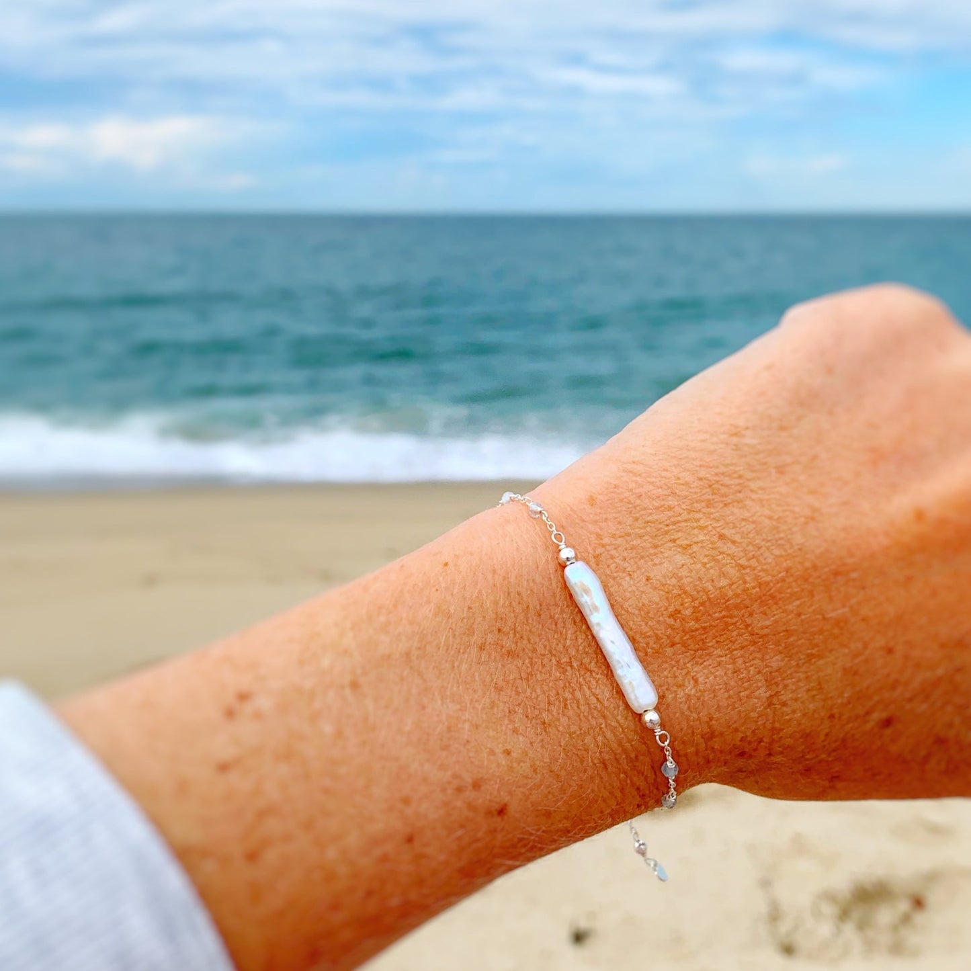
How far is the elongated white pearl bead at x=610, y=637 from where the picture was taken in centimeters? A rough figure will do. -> Depth: 21 cm.
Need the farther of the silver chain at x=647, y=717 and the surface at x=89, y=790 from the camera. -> The farther one is the silver chain at x=647, y=717.
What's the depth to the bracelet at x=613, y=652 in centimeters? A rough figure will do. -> Maybe 21 cm.
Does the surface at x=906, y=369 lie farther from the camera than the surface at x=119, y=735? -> Yes.
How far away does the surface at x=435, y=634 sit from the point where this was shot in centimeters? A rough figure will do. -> Its depth is about 20 cm.
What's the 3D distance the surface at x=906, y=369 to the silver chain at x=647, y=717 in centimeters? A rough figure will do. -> Roughly 7 cm.
